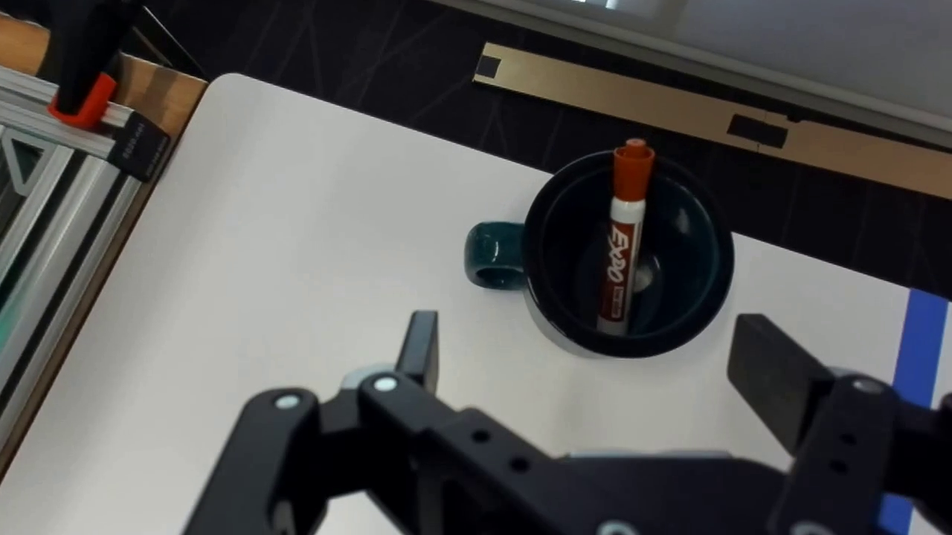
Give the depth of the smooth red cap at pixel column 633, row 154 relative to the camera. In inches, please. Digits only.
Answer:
10.2
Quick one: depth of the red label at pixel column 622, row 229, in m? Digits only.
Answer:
0.277
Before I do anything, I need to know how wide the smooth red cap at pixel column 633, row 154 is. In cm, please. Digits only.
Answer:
1.7
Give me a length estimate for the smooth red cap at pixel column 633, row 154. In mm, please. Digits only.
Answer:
30
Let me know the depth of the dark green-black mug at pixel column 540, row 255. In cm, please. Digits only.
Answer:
26.9
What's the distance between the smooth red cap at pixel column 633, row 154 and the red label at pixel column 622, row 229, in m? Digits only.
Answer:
0.039
